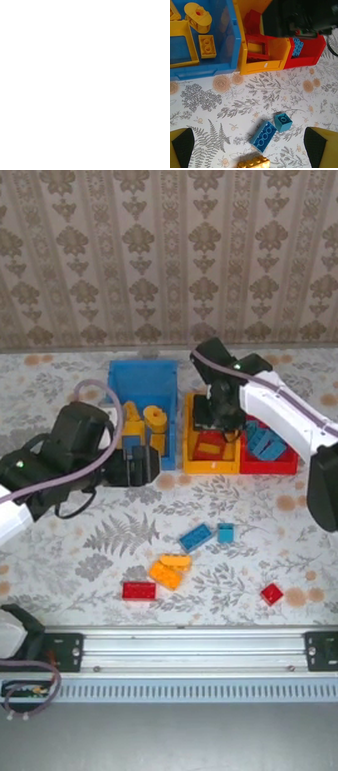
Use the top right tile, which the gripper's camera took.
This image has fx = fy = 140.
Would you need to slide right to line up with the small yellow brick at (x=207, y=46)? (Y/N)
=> N
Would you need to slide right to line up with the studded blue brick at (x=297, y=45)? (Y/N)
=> Y
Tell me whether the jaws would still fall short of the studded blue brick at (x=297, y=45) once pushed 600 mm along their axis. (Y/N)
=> N
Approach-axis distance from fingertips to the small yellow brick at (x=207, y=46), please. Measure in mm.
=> It's 234 mm.
